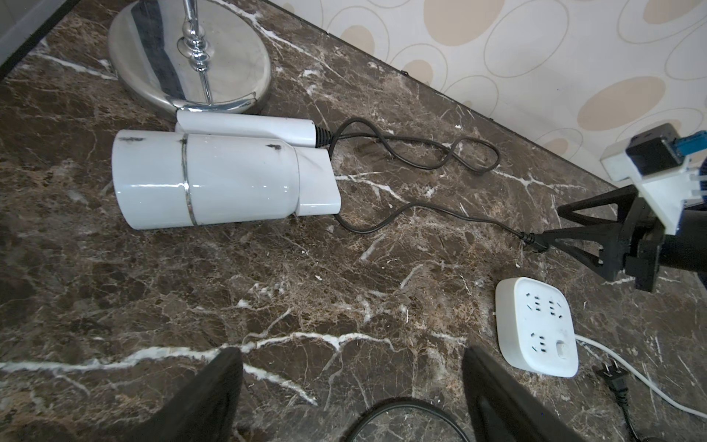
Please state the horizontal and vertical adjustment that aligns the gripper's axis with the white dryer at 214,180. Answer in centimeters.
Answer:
Left 9.6 centimeters / up 3.3 centimeters
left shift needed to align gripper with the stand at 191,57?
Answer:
Yes
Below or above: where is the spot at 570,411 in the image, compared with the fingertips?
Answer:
Below
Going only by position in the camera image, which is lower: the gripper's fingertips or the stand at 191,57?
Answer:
The gripper's fingertips
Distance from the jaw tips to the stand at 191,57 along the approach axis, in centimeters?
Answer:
Roughly 22.5 centimeters
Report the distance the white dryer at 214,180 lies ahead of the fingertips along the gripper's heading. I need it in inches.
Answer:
Roughly 4.2 inches
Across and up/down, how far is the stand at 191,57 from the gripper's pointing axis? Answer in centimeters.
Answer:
Left 15.7 centimeters / up 11.3 centimeters
